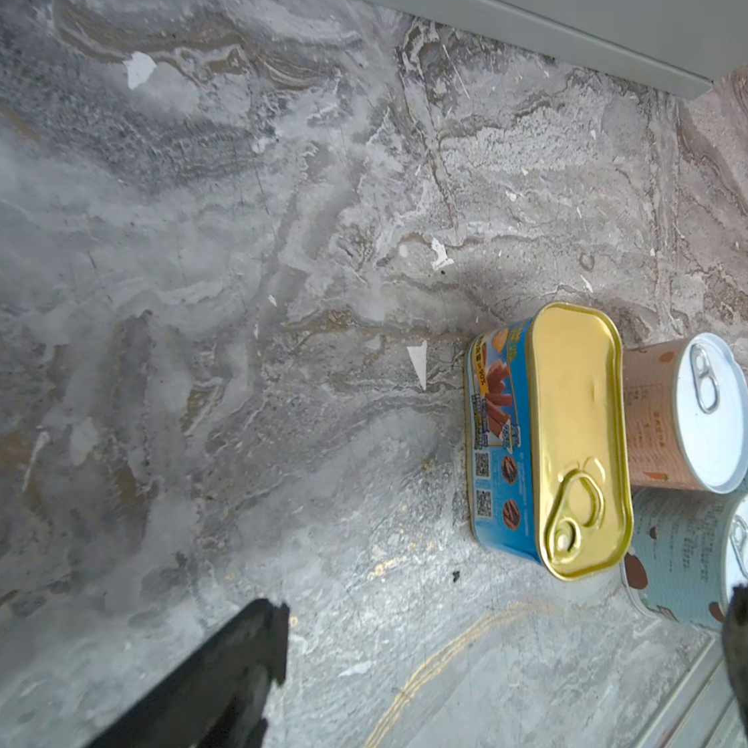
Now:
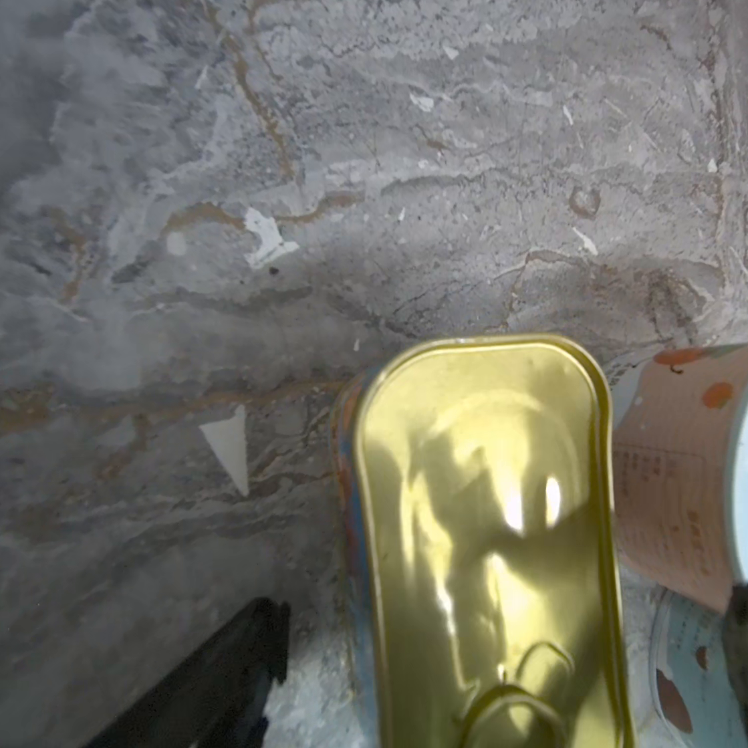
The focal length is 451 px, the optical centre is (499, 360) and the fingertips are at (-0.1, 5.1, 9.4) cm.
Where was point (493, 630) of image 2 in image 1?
[573, 445]
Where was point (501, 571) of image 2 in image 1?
[576, 417]
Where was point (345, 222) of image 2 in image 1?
[474, 253]
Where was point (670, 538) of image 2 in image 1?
[644, 431]
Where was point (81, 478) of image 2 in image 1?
[357, 362]
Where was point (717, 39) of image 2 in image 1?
[654, 181]
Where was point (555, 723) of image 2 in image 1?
[599, 497]
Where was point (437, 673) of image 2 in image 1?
[552, 455]
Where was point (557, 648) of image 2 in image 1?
[598, 462]
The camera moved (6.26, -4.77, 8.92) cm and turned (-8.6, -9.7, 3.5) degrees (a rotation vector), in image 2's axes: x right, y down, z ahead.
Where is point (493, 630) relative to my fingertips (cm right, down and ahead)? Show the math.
Same point in image 1: (573, 445)
Lens distortion: small
With the camera's turn undone = (573, 445) rotated by (8.6, 9.7, -3.5) degrees = (656, 371)
Disparity in y = 371 - 630 = -259 px
Pixels from centre = 371 - 360 = 11 px
Depth = (focal length × move down - pixels from centre × move ahead) / disparity = (451 × (-4.77) - 11 × 8.92) / (-259) = (-2151.27 - 98.12) / (-259) = -2249.39 / (-259) = 8.7 cm
Right of the camera ≈ -0.1 cm
Down from the camera ≈ 4.9 cm
From the fingertips = (right, down, depth) - fingertips = (-0.1, 4.9, 8.7) - (-0.1, 5.1, 9.4) = (0.0, -0.2, -0.7) cm
Between the fingers? yes
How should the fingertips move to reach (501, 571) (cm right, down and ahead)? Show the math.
Same point in image 1: (576, 417)
Lens distortion: small
With the camera's turn undone = (576, 417) rotated by (8.6, 9.7, -3.5) degrees = (658, 343)
Disparity in y = 343 - 571 = -228 px
Pixels from centre = 343 - 360 = -17 px
Depth = (focal length × move down - pixels from centre × move ahead) / disparity = (451 × (-4.77) - (-17) × 8.92) / (-228) = (-2151.27 - (-151.64)) / (-228) = -1999.63 / (-228) = 8.8 cm
Right of the camera ≈ 0.0 cm
Down from the camera ≈ 3.8 cm
From the fingertips = (right, down, depth) - fingertips = (0.0, 3.8, 8.8) - (-0.1, 5.1, 9.4) = (0.1, -1.3, -0.6) cm
Between the fingers? maybe
